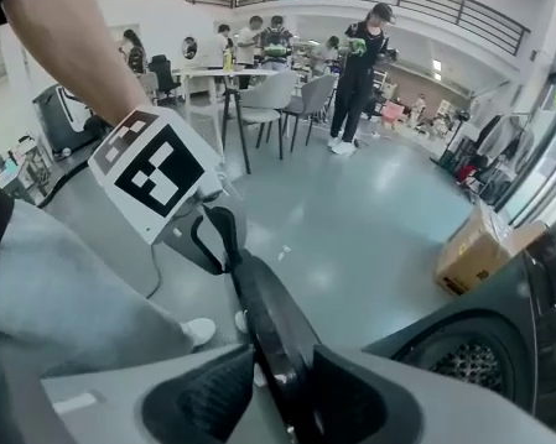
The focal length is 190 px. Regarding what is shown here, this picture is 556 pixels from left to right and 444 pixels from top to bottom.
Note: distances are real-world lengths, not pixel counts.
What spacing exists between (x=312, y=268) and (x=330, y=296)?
16.9 cm

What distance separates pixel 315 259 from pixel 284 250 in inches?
6.92

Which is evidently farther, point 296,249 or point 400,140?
point 400,140

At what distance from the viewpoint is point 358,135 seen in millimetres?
3041

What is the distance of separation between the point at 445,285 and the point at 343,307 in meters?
0.793

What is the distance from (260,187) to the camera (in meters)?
1.413

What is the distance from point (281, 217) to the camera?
119.7cm

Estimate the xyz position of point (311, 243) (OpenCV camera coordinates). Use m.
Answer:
(0.194, 0.120, 1.067)

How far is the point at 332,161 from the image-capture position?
198.2cm

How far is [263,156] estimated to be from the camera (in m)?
1.810

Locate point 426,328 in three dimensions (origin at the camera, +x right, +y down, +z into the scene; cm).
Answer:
(40.5, 27.3, 36.8)

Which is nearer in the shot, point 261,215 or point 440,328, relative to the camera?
point 440,328

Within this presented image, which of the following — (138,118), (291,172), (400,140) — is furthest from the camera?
(400,140)

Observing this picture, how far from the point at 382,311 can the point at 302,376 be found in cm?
94.6

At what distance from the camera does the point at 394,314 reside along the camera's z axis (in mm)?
784

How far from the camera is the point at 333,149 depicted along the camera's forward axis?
7.158ft

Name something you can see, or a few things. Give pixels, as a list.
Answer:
- door (270, 308)

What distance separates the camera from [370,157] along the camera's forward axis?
7.654ft
